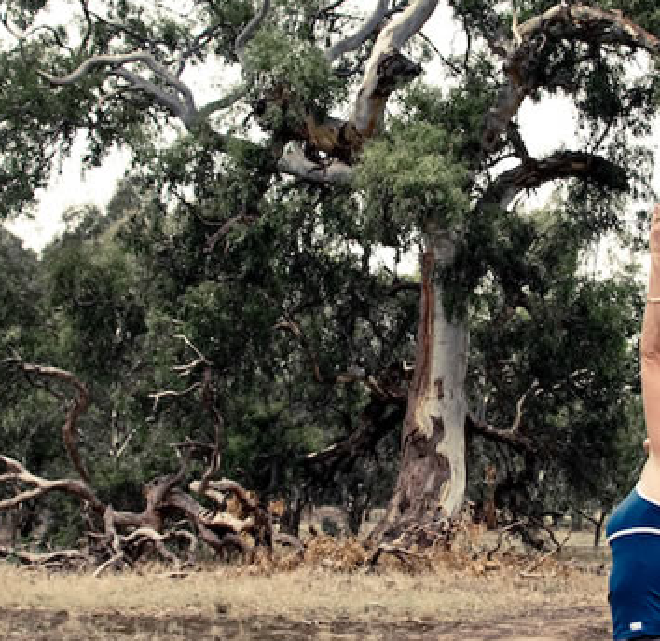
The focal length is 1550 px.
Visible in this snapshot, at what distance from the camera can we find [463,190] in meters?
23.5

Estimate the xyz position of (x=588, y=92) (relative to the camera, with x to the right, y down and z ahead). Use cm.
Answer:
(447, -395, 2702)

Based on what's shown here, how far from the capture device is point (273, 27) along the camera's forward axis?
28.2m

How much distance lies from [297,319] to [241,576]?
28.8 feet

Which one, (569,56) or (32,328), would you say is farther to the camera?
(32,328)

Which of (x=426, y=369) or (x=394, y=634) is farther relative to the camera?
(x=426, y=369)

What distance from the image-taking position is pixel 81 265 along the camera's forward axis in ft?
97.5

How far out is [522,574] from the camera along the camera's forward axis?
23256 millimetres

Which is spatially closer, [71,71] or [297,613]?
[297,613]

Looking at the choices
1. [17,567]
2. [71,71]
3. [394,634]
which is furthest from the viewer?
[71,71]

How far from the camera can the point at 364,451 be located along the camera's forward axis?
30245 millimetres

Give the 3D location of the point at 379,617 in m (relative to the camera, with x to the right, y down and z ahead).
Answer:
(0.54, 3.27, 16.94)

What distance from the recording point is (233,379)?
2888 centimetres

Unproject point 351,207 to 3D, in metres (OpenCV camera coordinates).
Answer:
(0.39, -2.03, 28.18)

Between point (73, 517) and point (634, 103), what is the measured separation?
48.7ft

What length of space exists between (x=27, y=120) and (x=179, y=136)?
2661 mm

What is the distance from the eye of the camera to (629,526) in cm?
506

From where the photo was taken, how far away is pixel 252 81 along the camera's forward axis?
26.1 m

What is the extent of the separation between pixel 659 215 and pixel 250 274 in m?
22.8

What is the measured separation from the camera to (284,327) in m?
28.6

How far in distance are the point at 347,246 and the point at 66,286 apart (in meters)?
5.35

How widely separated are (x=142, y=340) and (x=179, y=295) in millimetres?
2817

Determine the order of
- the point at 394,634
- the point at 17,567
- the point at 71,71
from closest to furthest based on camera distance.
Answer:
the point at 394,634 < the point at 17,567 < the point at 71,71
